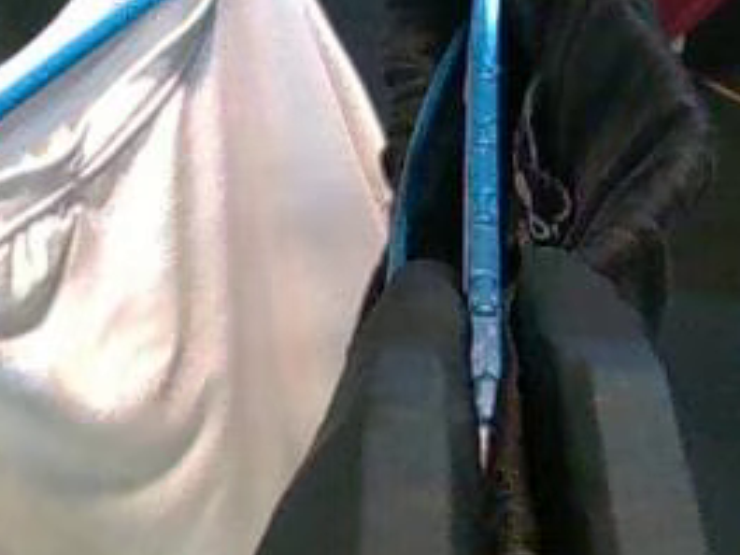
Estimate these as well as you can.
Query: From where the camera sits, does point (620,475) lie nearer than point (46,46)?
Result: yes
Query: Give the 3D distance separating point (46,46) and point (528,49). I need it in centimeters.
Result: Just about 21.5 cm.
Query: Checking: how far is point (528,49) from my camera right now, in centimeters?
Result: It's 15.2 cm away.
